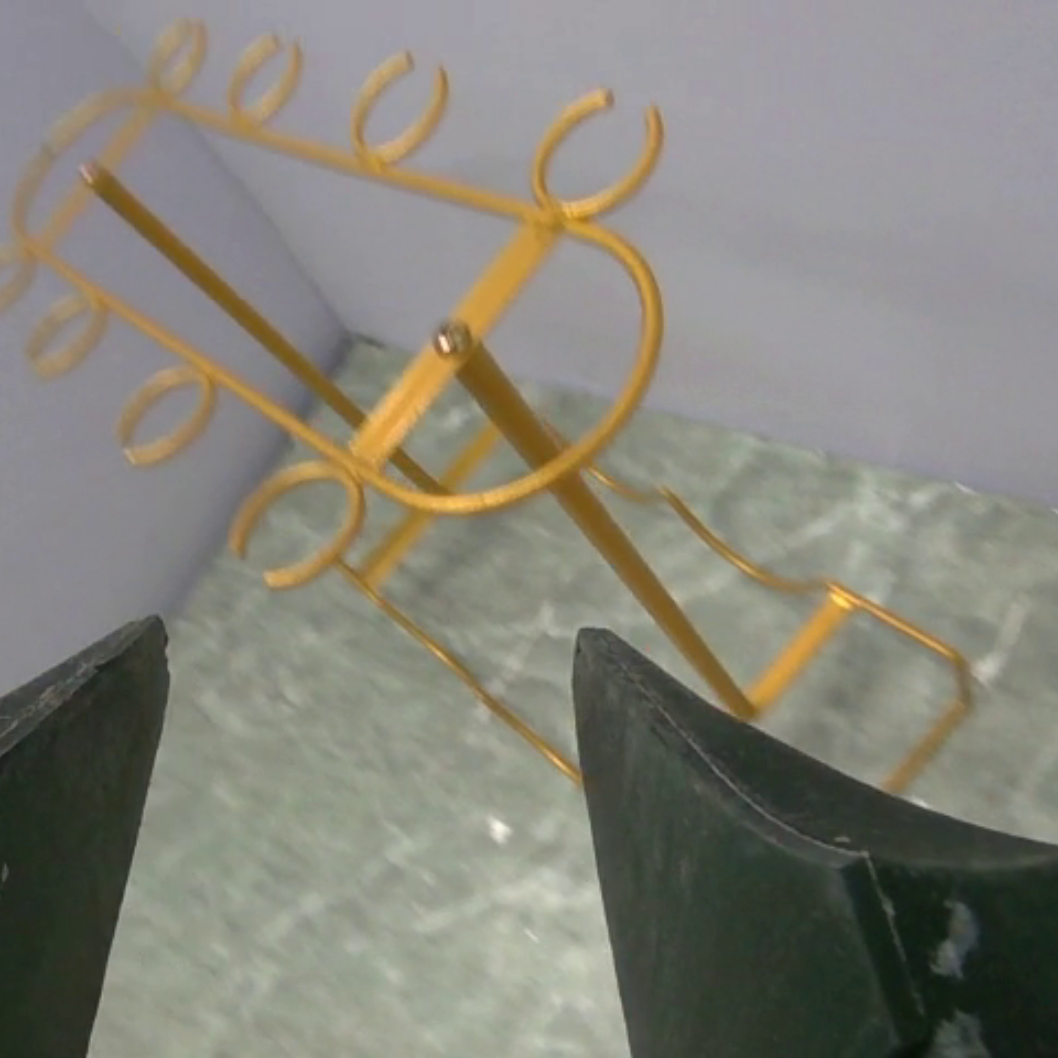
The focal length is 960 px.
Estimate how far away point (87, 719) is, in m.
0.112
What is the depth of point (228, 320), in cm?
72.2
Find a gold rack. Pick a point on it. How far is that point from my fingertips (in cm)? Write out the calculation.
Where the fingertips would meet: pixel (366, 645), depth ≈ 14.9 cm
Gold rack: pixel (552, 221), depth ≈ 23.4 cm
Forward = object depth - fingertip depth = 23.4 - 14.9 = 8.5 cm
Right of the fingertips ≈ 4.2 cm
Down from the fingertips ≈ -9.3 cm
Distance = sqrt(forward^2 + right^2 + down^2) = sqrt(8.5^2 + 4.2^2 + (-9.3)^2) = 13.3 cm
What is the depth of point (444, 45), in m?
0.440
